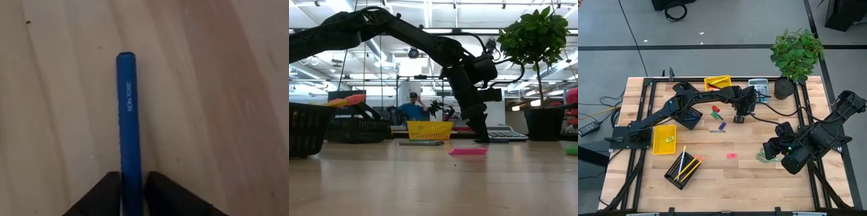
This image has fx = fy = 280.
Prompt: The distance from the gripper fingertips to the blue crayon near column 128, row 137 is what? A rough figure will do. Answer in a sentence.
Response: The Euclidean distance from the gripper fingertips to the blue crayon near column 128, row 137 is 3 centimeters.

